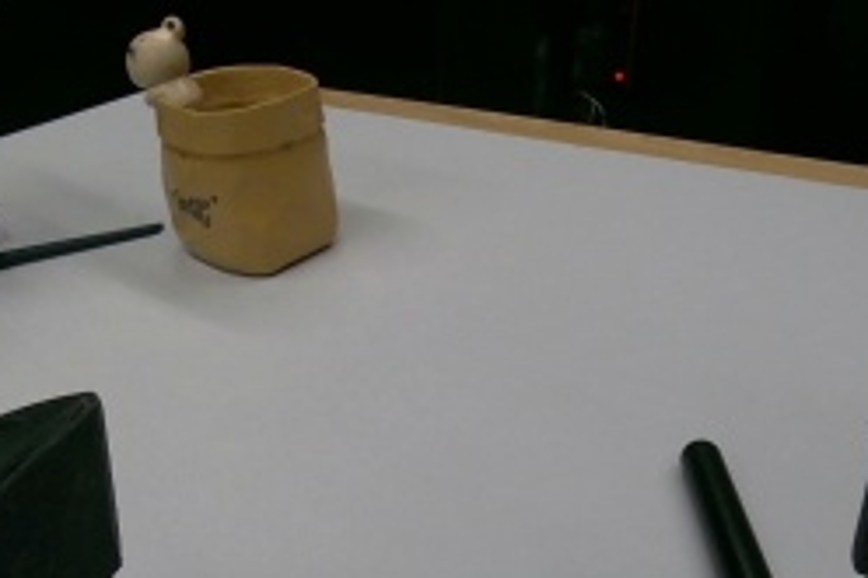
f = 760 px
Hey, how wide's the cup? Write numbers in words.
seven centimetres
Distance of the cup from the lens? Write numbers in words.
thirty-three centimetres
